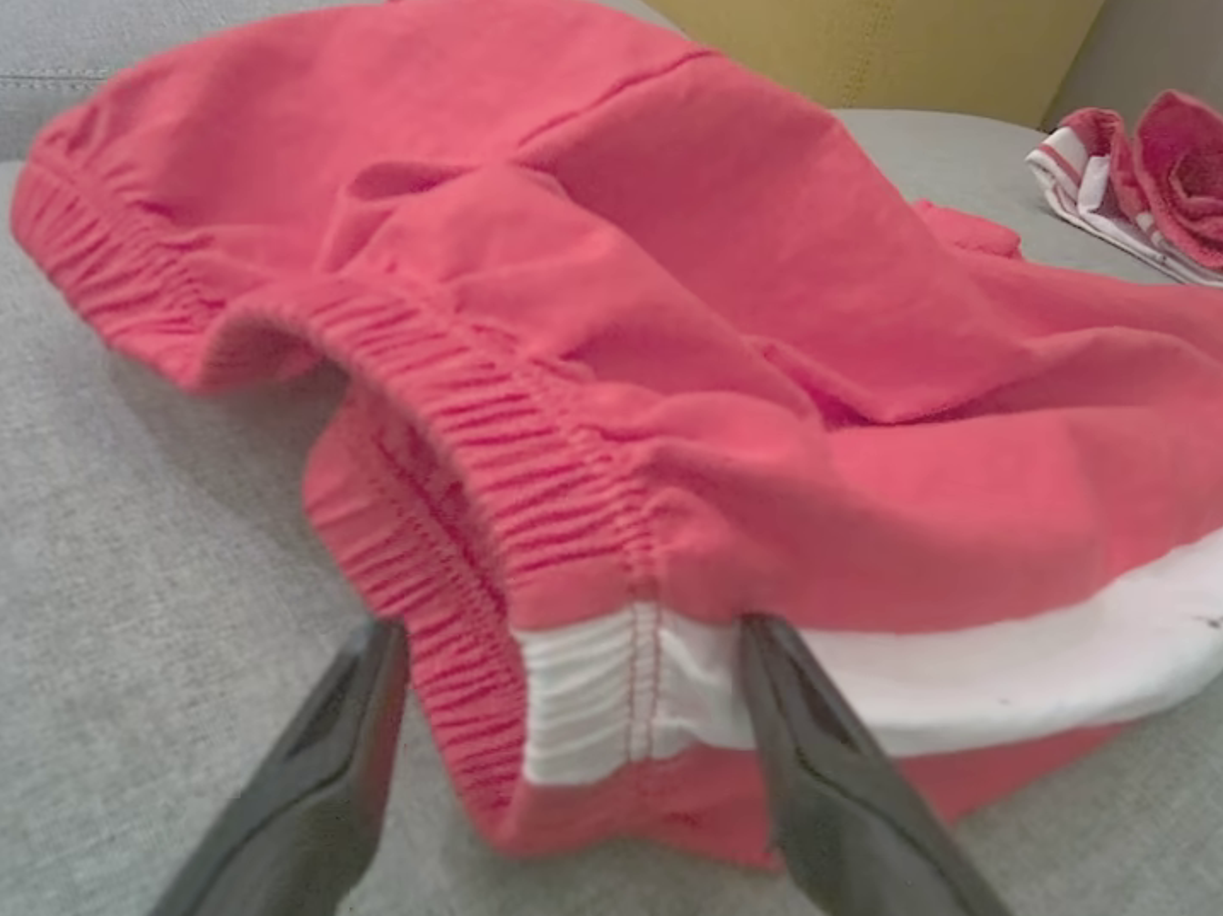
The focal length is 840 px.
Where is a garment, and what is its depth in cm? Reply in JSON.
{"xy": [724, 400], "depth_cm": 10.7}
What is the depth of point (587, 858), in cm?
11.4
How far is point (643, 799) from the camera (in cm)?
10.6
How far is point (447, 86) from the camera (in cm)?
16.3
